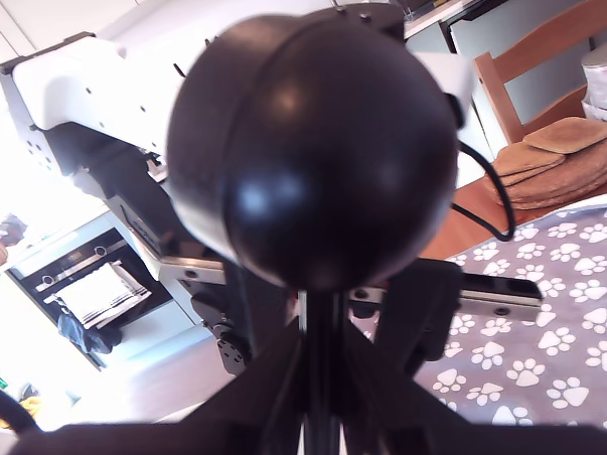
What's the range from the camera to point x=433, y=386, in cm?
46.2 cm
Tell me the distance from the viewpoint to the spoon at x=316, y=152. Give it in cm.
7.1 cm
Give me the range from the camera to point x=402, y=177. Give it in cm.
7.5 cm
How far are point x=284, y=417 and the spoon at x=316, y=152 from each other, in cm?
5.3 cm
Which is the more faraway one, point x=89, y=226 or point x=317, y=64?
point x=89, y=226
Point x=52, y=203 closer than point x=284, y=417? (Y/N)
N
